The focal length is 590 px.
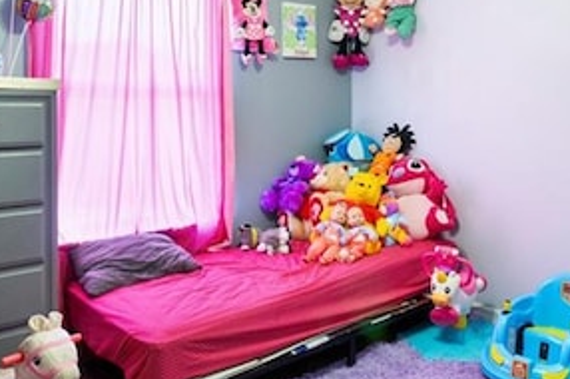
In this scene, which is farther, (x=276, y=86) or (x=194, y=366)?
(x=276, y=86)

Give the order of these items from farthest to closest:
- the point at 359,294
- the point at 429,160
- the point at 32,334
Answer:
1. the point at 429,160
2. the point at 359,294
3. the point at 32,334

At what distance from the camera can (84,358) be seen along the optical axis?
3.16 m

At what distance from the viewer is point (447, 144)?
3.66 metres

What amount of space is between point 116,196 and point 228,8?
125cm

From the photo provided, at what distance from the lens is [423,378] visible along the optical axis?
2.91 m

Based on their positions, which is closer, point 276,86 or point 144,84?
point 144,84

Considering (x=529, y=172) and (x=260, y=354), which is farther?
(x=529, y=172)

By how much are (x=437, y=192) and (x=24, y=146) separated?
227 centimetres

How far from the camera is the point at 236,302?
8.88ft

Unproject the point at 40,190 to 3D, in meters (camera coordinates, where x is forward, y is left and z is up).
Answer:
(2.57, 1.00, 0.01)

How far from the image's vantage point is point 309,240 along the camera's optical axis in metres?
3.58

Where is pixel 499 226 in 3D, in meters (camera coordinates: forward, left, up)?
(3.43, -1.27, -0.21)

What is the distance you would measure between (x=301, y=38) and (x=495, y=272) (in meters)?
1.92

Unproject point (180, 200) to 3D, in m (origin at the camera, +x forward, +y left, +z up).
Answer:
(3.44, 0.58, -0.04)

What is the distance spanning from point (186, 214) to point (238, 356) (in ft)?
3.56

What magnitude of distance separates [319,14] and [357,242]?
1645 millimetres

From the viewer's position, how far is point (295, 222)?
3.71 m

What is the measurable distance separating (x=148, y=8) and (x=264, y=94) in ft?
3.04

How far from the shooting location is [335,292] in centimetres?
297

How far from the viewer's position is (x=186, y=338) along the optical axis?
244 centimetres

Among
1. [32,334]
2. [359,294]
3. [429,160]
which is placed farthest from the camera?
[429,160]

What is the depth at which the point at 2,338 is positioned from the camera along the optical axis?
2546 mm
